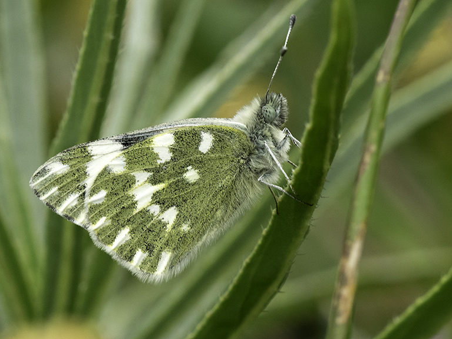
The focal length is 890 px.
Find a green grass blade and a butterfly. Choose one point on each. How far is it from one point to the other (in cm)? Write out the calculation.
Green grass blade: pixel (173, 52), depth ≈ 11.0 cm
Butterfly: pixel (171, 182), depth ≈ 9.5 cm
Offset in the image plane ≈ 1.5 cm
Depth offset = 11.0 - 9.5 = 1.5 cm
Total distance = √(offset in the image plane² + depth offset²) = √(1.5² + 1.5²) = 2.1 cm
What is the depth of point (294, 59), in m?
0.135
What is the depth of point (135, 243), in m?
0.092
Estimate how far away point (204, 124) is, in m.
0.092
